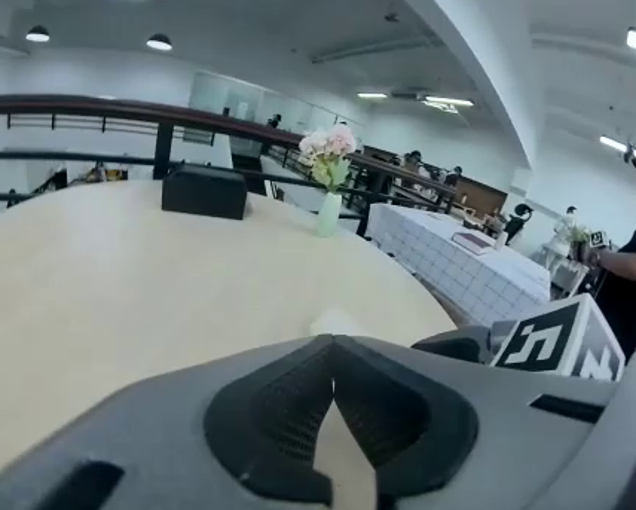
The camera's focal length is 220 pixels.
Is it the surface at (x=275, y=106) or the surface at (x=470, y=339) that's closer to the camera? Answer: surface at (x=470, y=339)
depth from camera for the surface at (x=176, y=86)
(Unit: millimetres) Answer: 3777
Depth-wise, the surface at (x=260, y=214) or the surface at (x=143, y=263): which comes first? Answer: surface at (x=143, y=263)
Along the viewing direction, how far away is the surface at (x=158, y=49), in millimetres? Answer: 3056
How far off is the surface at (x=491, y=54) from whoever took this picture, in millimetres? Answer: 1198
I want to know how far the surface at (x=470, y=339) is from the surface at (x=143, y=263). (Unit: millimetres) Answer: 458
